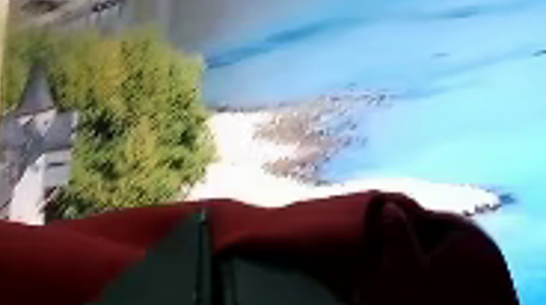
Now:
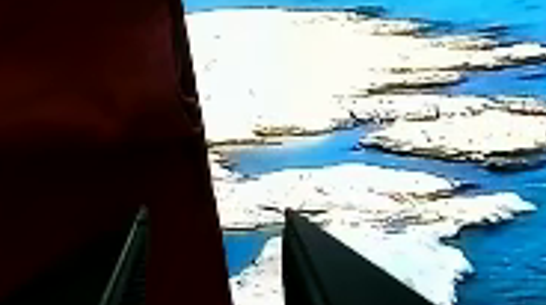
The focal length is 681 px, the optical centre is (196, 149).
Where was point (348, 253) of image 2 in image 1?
on the gripper
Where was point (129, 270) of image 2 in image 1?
on the gripper
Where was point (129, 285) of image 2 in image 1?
on the gripper
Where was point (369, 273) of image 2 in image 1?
on the gripper
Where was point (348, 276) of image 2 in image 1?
on the gripper
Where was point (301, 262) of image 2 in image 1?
on the gripper
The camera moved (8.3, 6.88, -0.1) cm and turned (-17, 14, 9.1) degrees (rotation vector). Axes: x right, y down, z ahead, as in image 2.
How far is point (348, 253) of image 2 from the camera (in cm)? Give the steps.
Match in image 1: it moves with the camera, so can't triangulate
Depth ≈ 13.8 cm
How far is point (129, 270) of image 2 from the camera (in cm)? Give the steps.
Match in image 1: it moves with the camera, so can't triangulate
Depth ≈ 13.8 cm
